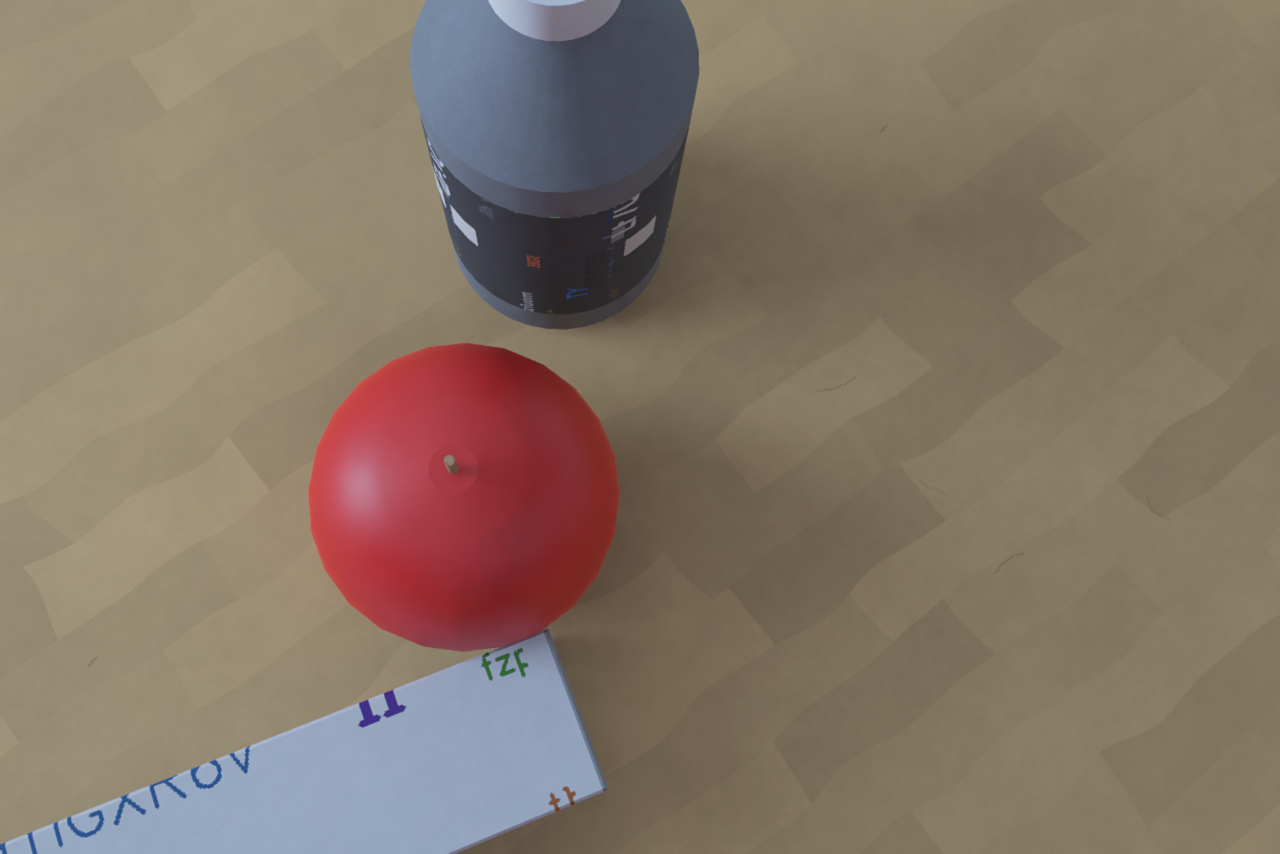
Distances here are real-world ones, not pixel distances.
The distance separating the spot at (x=444, y=729) and the spot at (x=1131, y=647) is roughly 20.9 cm.
In terms of distance to the camera, between the spot at (x=1131, y=647) and the spot at (x=421, y=524) the larger belongs to the spot at (x=1131, y=647).
Relative to the camera, the spot at (x=377, y=547) sits at a depth of 28.7 cm.
Of the spot at (x=416, y=88) and the spot at (x=439, y=651), the one sitting further away is the spot at (x=439, y=651).
Measured point to point, the spot at (x=439, y=651) and the spot at (x=479, y=36) are 17.9 cm apart.
